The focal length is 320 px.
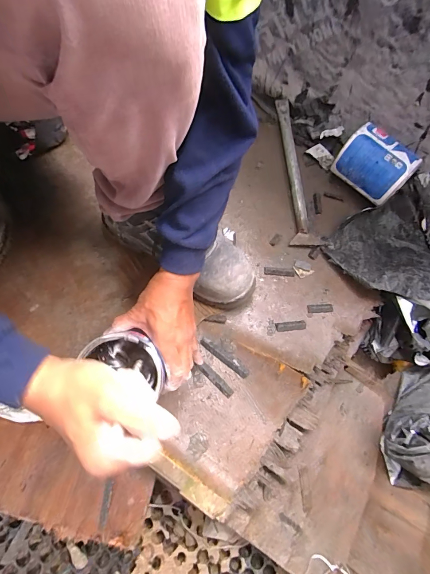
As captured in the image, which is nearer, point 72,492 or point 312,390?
point 72,492

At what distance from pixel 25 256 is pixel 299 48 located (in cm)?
64.8

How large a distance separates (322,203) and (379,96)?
0.697ft

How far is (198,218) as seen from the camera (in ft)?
1.167

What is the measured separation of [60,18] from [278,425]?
49.4 centimetres

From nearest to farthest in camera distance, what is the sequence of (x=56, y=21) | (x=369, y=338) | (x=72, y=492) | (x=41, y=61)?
(x=56, y=21) → (x=41, y=61) → (x=72, y=492) → (x=369, y=338)

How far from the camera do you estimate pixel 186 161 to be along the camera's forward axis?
0.319 m

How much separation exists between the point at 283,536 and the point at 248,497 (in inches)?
2.97

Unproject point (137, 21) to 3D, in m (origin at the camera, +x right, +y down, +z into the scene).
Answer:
(-0.038, -0.130, 0.155)

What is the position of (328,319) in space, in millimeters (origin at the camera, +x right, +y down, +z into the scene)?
(196, 56, 547)

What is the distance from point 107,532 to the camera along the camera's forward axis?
0.420m

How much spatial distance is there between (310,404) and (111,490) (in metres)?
0.319

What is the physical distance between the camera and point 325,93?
2.115ft

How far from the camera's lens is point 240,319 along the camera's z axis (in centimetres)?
53.1

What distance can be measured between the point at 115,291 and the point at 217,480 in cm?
32.9

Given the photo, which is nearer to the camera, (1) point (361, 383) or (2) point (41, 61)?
(2) point (41, 61)

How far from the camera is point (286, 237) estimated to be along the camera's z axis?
608mm

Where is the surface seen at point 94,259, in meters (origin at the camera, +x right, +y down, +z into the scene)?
(-0.215, -0.050, 0.566)

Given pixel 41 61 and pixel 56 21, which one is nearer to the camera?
pixel 56 21

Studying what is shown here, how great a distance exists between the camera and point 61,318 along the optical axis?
1.710 feet

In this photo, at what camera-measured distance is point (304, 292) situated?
56.4 centimetres

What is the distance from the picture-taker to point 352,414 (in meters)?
0.514

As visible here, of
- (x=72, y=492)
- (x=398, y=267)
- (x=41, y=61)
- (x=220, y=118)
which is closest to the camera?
(x=41, y=61)
